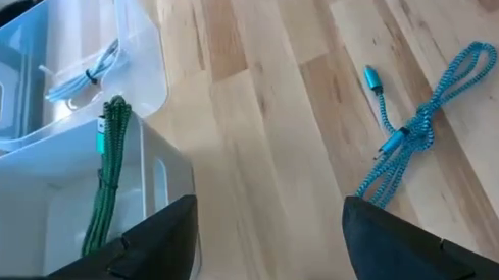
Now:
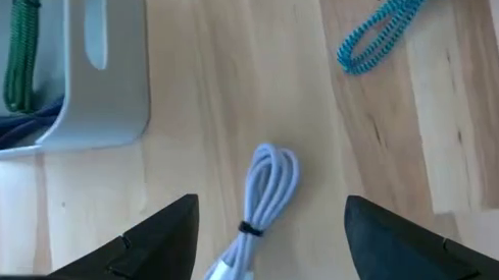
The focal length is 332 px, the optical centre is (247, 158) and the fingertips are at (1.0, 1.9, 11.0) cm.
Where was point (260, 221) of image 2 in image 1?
out of view
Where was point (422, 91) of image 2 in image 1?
[428, 223]
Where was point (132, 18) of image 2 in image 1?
[184, 185]
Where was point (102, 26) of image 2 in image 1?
[165, 194]
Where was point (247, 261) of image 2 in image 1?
out of view
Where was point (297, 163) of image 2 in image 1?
out of view
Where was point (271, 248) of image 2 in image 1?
out of view
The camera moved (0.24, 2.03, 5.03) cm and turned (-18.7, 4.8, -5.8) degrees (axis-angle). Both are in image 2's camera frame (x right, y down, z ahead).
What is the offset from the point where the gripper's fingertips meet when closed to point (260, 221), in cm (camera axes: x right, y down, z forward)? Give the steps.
Match in image 1: out of view, so can't triangulate
Estimated depth ≈ 19.7 cm
Right of the camera = (x - centre x) × depth / focal length = (260 - 247) × 19.7 / 332 = 0.8 cm
Down from the camera = (y - centre y) × depth / focal length = (221 - 158) × 19.7 / 332 = 3.7 cm
Offset = (right, down, depth) - fingertips = (0.8, 3.7, 19.7) - (1.0, 1.9, 11.0) = (-0.2, 1.8, 8.7) cm
Between the fingers? no
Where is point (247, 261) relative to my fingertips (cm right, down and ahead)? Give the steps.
Match in image 1: out of view, so can't triangulate
Estimated depth ≈ 19.4 cm
Right of the camera = (x - centre x) × depth / focal length = (247 - 247) × 19.4 / 332 = 0.0 cm
Down from the camera = (y - centre y) × depth / focal length = (261 - 158) × 19.4 / 332 = 6.0 cm
Offset = (right, down, depth) - fingertips = (0.0, 6.0, 19.4) - (1.0, 1.9, 11.0) = (-1.0, 4.1, 8.4) cm
Between the fingers? no
